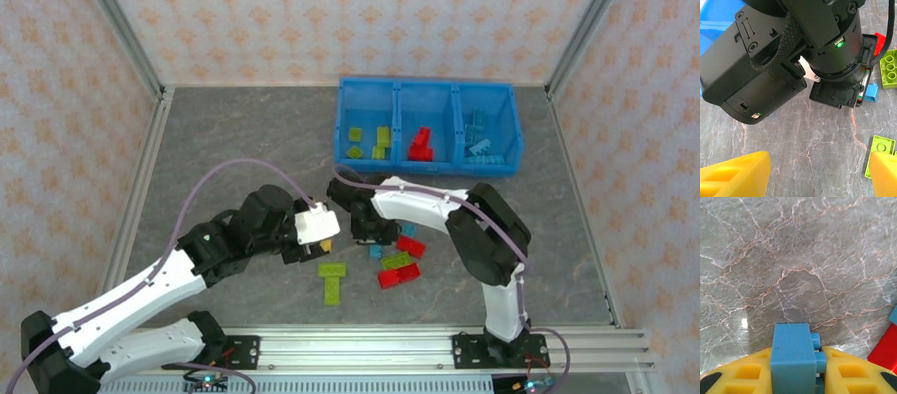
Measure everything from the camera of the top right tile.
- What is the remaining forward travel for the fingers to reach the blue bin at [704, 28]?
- 0.336 meters.
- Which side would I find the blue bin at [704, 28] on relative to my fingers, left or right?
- Left.
